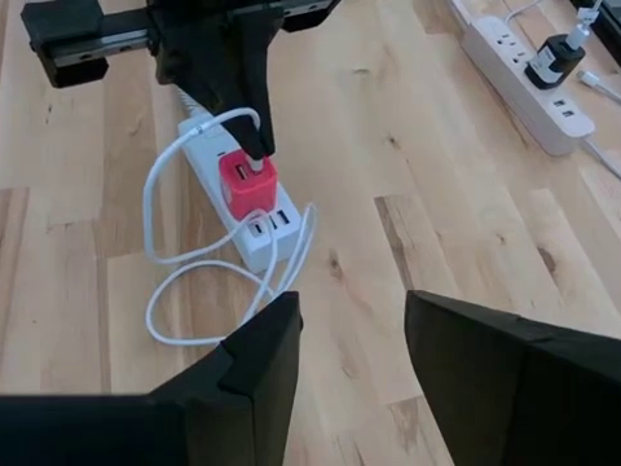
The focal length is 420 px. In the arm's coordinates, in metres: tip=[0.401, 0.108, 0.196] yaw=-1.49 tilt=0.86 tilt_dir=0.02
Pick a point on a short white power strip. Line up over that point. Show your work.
Short white power strip: pixel (558, 123)
Going straight down, the gripper lands at: (305, 402)
Offset right in the picture ≈ 0.237 m
Offset up in the picture ≈ 0.249 m
Picture right, in the arm's axes = (cos(yaw), sin(yaw)) = (cos(-1.49), sin(-1.49)) = (0.081, -0.997)
Picture up, in the arm's axes = (-sin(yaw), cos(yaw)) = (0.997, 0.081)
Move = offset right × picture right + offset up × picture up = 0.237 × (0.081, -0.997) + 0.249 × (0.997, 0.081) = (0.267, -0.216) m
New position = tip + move = (0.401, 0.108) + (0.267, -0.216) = (0.668, -0.108) m
Distance to move = √(0.267² + (-0.216)²) = 0.343 m
Lined up before moving (within 0.02 m)? 0.343 ≥ 0.02, so no
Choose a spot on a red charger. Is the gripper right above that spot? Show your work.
Red charger: pixel (250, 187)
Going straight down, the gripper lands at: (305, 402)
Offset right in the picture ≈ -0.042 m
Offset up in the picture ≈ 0.123 m
Picture right, in the arm's axes = (cos(yaw), sin(yaw)) = (cos(-1.49), sin(-1.49)) = (0.081, -0.997)
Picture up, in the arm's axes = (-sin(yaw), cos(yaw)) = (0.997, 0.081)
Move = offset right × picture right + offset up × picture up = -0.042 × (0.081, -0.997) + 0.123 × (0.997, 0.081) = (0.119, 0.052) m
New position = tip + move = (0.401, 0.108) + (0.119, 0.052) = (0.520, 0.160) m
Distance to move = √(0.119² + 0.052²) = 0.130 m
Lined up (within 0.02 m)? 0.130 ≥ 0.02, so no
